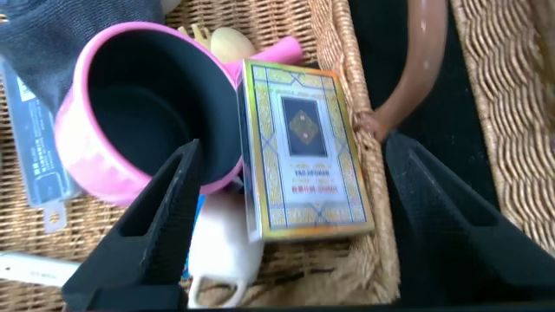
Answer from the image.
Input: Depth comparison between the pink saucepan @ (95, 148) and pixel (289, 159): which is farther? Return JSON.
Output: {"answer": "pixel (289, 159)"}
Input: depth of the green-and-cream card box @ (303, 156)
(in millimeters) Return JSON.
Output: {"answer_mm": 146}
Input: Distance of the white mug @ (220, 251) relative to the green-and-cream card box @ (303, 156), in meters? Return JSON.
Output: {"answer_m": 0.069}
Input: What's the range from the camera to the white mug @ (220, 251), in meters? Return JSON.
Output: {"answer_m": 0.153}
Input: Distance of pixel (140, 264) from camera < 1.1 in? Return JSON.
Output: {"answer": false}
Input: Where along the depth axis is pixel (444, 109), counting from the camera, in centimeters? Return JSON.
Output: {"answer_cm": 22.1}
